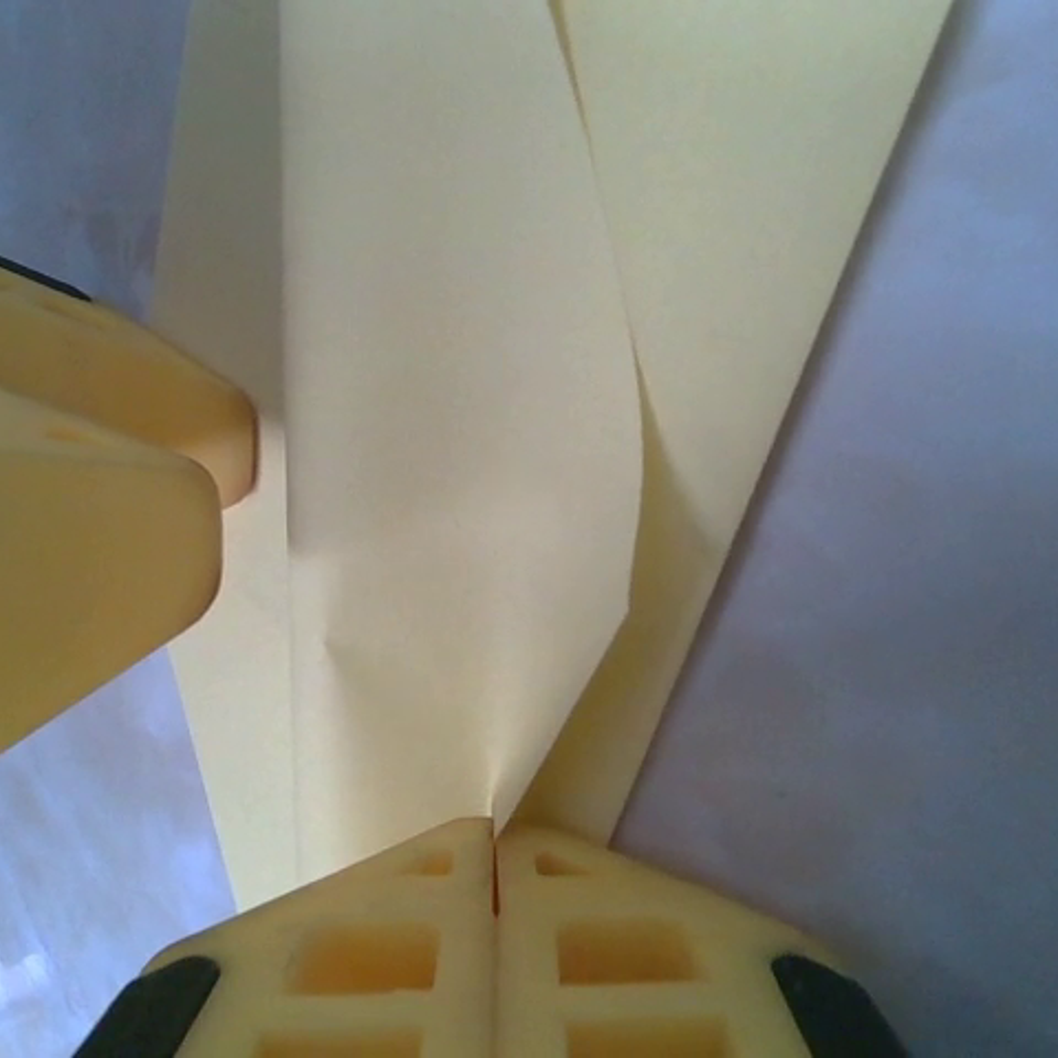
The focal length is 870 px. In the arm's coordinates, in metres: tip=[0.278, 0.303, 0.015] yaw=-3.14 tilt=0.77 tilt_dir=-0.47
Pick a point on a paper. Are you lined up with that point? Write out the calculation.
Paper: pixel (463, 373)
Where the gripper would land, going straight down: (515, 851)
Gap right in the image ≈ -0.006 m
Gap up in the image ≈ 0.052 m
Image right, in the arm's axes = (cos(yaw), sin(yaw)) = (cos(-3.14), sin(-3.14)) = (-1.000, -0.002)
Image up, in the arm's axes = (-sin(yaw), cos(yaw)) = (0.002, -1.000)
Move = gap right × image right + gap up × image up = -0.006 × (-1.000, -0.002) + 0.052 × (0.002, -1.000) = (0.006, -0.052) m
Target = tip + move = (0.278, 0.303) + (0.006, -0.052) = (0.284, 0.251) m
Length of the move = √(0.006² + (-0.052)²) = 0.052 m
Lined up (within 0.02 m)? 0.052 ≥ 0.02, so no
